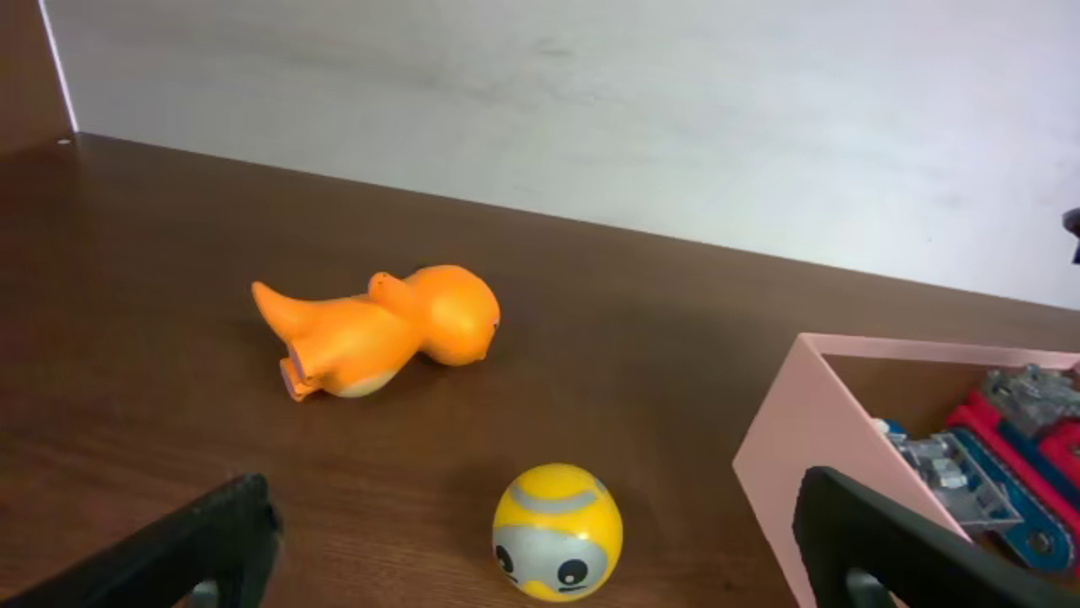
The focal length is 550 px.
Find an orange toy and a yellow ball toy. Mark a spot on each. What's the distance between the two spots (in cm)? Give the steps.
Orange toy: at (355, 336), depth ≈ 30.6 cm
Yellow ball toy: at (557, 531), depth ≈ 22.5 cm
Difference in the image plane ≈ 13.4 cm
Depth difference = 30.6 - 22.5 = 8.1 cm
Distance = √(difference in the image plane² + depth difference²) = √(13.4² + 8.1²) = 15.7 cm
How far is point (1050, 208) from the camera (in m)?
0.579
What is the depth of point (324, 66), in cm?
57.0
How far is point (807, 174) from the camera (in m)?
0.583
